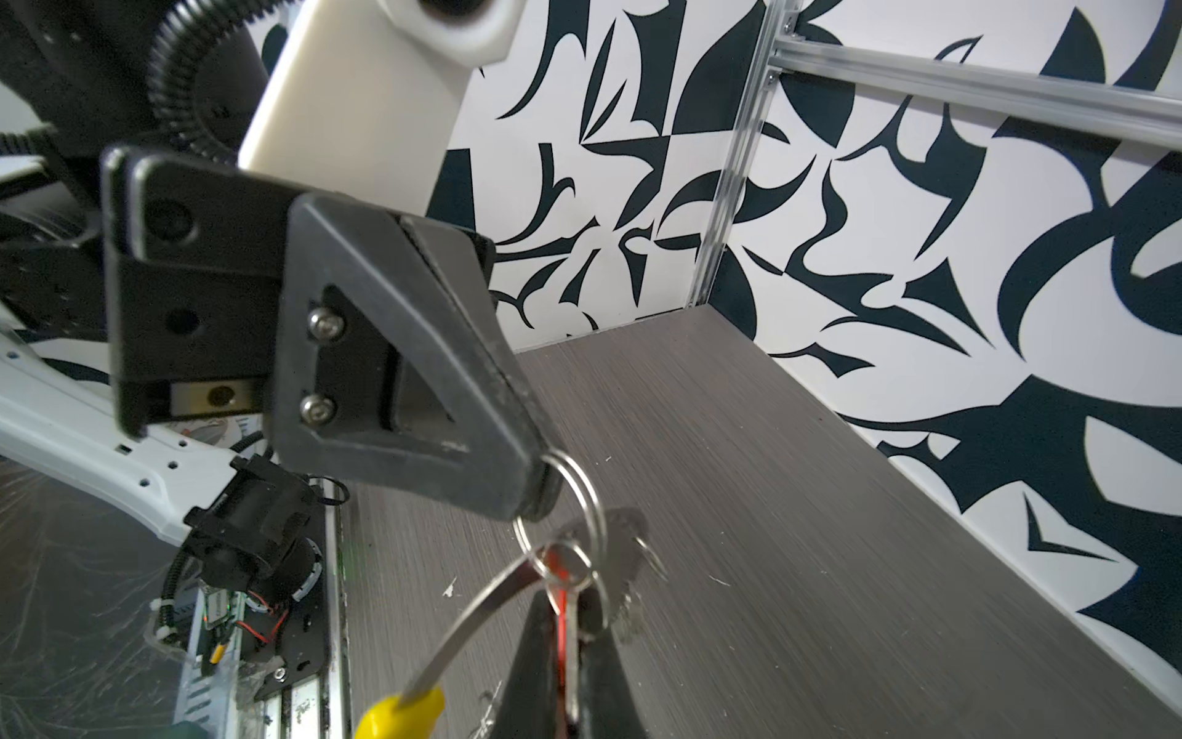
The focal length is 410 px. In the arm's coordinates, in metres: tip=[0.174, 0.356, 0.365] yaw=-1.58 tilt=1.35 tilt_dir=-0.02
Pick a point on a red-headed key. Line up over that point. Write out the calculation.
Red-headed key: at (561, 614)
Going straight down, the gripper lands at: (558, 610)
Error right in the picture ~ 0.000 m
Error up in the picture ~ -0.006 m
Picture right, in the arm's axes = (cos(yaw), sin(yaw)) = (cos(-1.58), sin(-1.58)) = (-0.009, -1.000)
Picture up, in the arm's axes = (-sin(yaw), cos(yaw)) = (1.000, -0.009)
Move = error right * picture right + error up * picture up = 0.000 * (-0.009, -1.000) + (-0.006) * (1.000, -0.009) = (-0.006, 0.000) m
Target = tip + move = (0.174, 0.356) + (-0.006, 0.000) = (0.168, 0.356) m
Distance to move = sqrt((-0.006)**2 + 0.000**2) = 0.006 m
Lined up before the move (within 0.02 m)? 0.006 < 0.02, so yes
